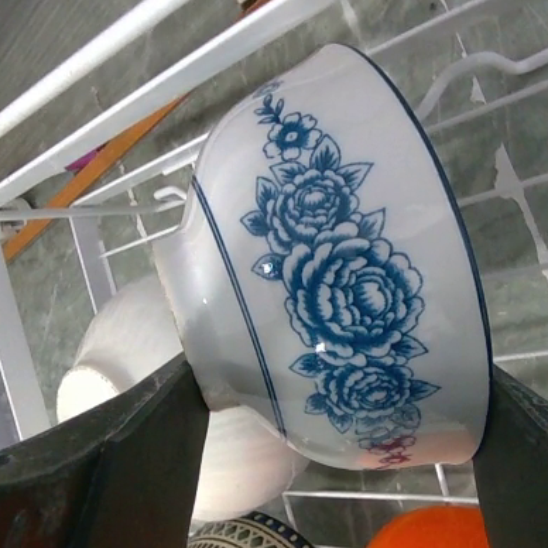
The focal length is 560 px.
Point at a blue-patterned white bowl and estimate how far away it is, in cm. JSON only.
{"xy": [318, 276], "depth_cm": 10.8}
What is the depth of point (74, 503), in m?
0.075
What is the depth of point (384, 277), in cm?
10.6
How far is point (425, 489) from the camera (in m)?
0.266
